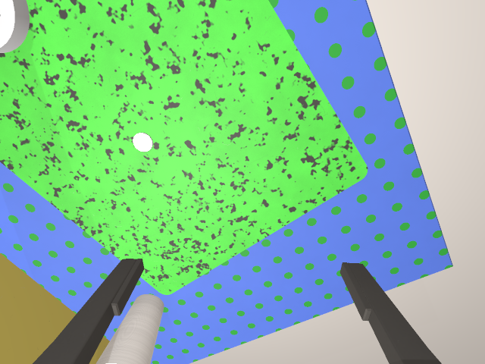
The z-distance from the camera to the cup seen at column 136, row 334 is 0.337 m.
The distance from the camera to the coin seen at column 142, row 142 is 0.294 m.
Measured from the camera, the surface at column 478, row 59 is 1.035 m away.
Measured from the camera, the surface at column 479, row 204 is 1.316 m away.
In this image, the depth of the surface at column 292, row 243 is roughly 0.357 m.
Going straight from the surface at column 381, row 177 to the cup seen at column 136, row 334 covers 0.391 m.
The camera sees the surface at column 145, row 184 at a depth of 0.320 m.
